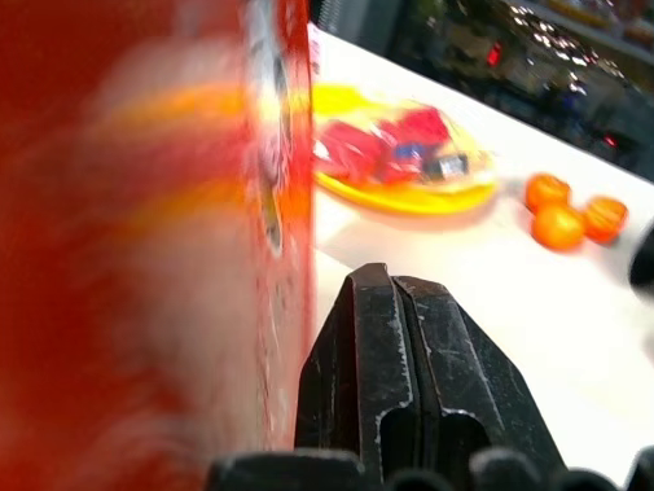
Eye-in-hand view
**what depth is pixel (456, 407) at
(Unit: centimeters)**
6

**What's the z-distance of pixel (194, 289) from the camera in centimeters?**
6

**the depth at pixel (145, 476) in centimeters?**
8

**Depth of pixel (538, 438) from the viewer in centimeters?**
6

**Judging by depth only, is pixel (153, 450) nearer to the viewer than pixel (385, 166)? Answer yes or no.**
Yes

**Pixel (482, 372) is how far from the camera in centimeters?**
7

